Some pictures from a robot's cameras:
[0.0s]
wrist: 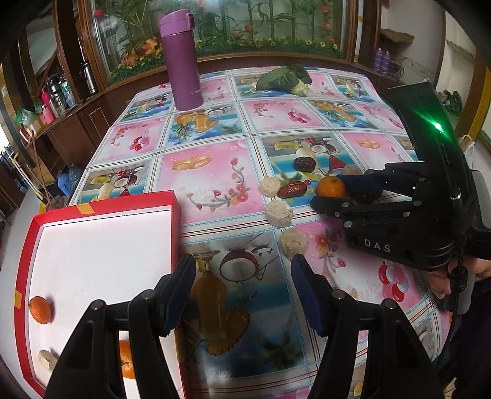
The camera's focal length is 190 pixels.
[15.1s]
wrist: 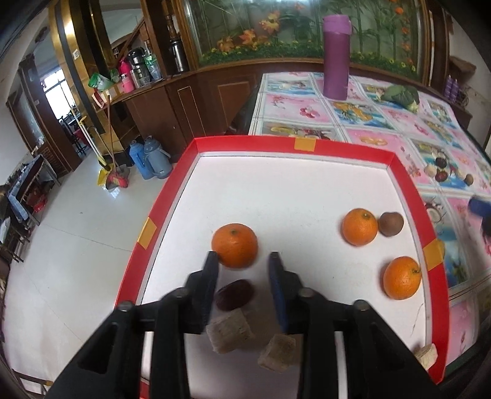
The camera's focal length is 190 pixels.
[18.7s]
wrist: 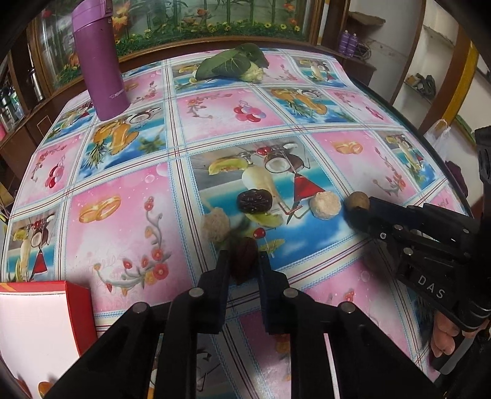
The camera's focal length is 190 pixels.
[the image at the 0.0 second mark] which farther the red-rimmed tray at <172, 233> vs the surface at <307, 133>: The surface at <307, 133>
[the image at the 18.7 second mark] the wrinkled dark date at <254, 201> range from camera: 13.9 cm
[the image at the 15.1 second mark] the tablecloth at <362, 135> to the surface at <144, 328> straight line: 35.8 cm
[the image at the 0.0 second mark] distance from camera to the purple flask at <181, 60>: 26.4 cm
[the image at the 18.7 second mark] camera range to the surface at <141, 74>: 29.3 cm
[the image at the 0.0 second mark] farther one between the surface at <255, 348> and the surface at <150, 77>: The surface at <150, 77>
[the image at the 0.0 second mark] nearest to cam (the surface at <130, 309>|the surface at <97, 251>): The surface at <130, 309>
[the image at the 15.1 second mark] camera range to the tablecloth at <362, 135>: 25.8 cm
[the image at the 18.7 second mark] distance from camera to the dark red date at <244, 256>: 12.3 cm
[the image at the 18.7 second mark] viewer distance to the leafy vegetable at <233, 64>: 26.8 cm
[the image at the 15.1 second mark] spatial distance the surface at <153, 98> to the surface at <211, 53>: 54.0 cm
